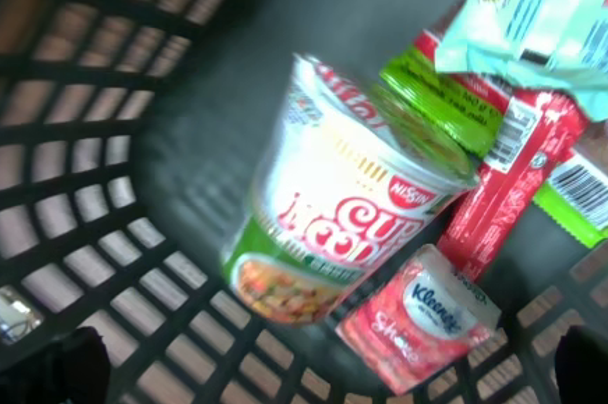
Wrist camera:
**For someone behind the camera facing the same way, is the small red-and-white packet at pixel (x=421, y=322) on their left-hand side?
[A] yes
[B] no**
B

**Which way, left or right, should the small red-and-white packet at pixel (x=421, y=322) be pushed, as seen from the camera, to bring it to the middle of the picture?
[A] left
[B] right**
A

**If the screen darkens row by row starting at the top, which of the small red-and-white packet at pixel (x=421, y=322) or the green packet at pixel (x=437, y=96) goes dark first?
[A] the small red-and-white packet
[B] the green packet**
B

